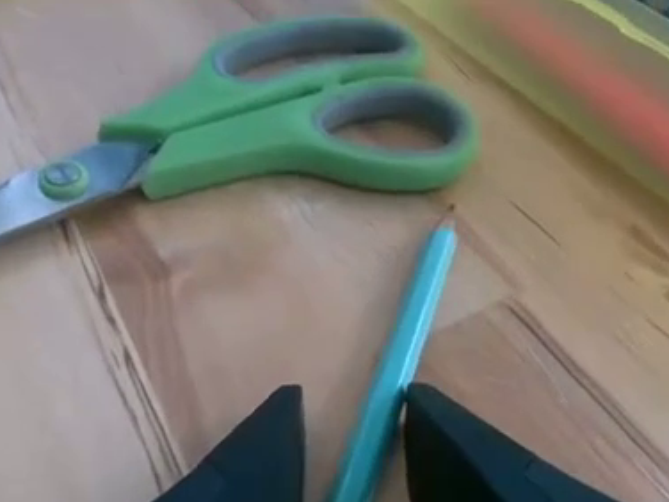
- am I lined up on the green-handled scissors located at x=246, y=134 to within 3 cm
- no
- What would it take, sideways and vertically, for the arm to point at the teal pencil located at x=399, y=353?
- right 0.9 cm and up 1.0 cm
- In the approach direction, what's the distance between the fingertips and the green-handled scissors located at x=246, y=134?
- approx. 5.0 cm
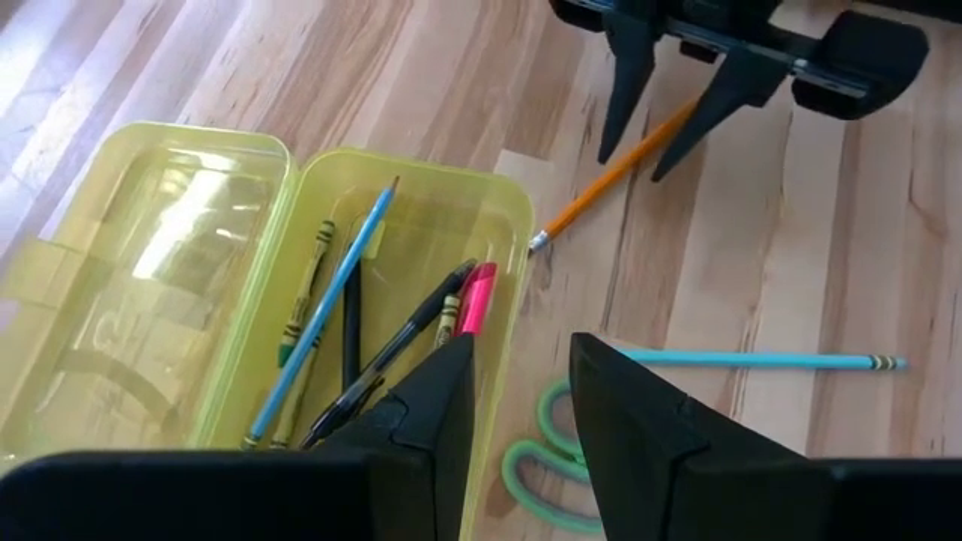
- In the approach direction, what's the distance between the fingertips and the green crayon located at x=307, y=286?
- approx. 17.8 cm
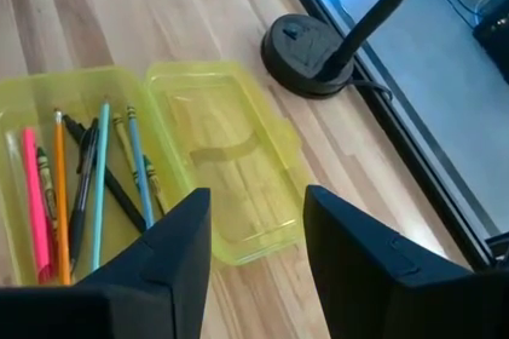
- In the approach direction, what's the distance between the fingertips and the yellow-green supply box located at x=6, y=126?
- approx. 23.6 cm
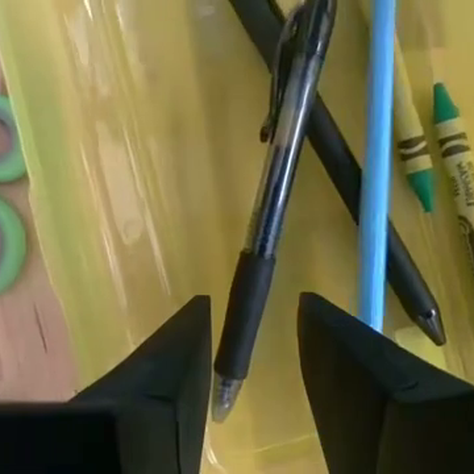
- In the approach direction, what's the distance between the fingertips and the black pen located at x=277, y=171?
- approx. 3.1 cm
